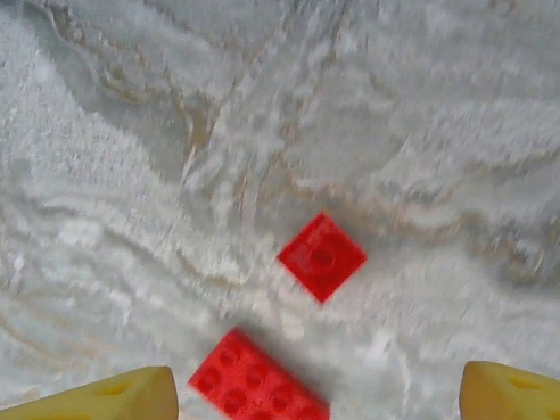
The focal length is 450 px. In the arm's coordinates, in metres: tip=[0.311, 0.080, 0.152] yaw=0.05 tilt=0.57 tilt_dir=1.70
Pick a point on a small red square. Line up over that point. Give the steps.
Small red square: at (321, 256)
Going straight down, the gripper lands at: (331, 320)
Offset right in the image ≈ -0.003 m
Offset up in the image ≈ 0.032 m
Image right, in the arm's axes = (cos(yaw), sin(yaw)) = (cos(0.05), sin(0.05)) = (0.999, 0.050)
Image up, in the arm's axes = (-sin(yaw), cos(yaw)) = (-0.050, 0.999)
Move = offset right · image right + offset up · image up = -0.003 · (0.999, 0.050) + 0.032 · (-0.050, 0.999) = (-0.005, 0.032) m
New position = tip + move = (0.311, 0.080) + (-0.005, 0.032) = (0.306, 0.112) m
Distance to move = √((-0.005)² + 0.032²) = 0.032 m
Lined up to begin with (within 0.02 m)? 0.032 ≥ 0.02, so no
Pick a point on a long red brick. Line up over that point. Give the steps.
Long red brick: at (258, 396)
Going straight down, the gripper lands at: (331, 320)
Offset right in the image ≈ -0.035 m
Offset up in the image ≈ -0.033 m
Image right, in the arm's axes = (cos(yaw), sin(yaw)) = (cos(0.05), sin(0.05)) = (0.999, 0.050)
Image up, in the arm's axes = (-sin(yaw), cos(yaw)) = (-0.050, 0.999)
Move = offset right · image right + offset up · image up = -0.035 · (0.999, 0.050) + (-0.033) · (-0.050, 0.999) = (-0.033, -0.035) m
New position = tip + move = (0.311, 0.080) + (-0.033, -0.035) = (0.278, 0.045) m
Distance to move = √((-0.033)² + (-0.035)²) = 0.048 m
Lined up to begin with (within 0.02 m)? 0.048 ≥ 0.02, so no
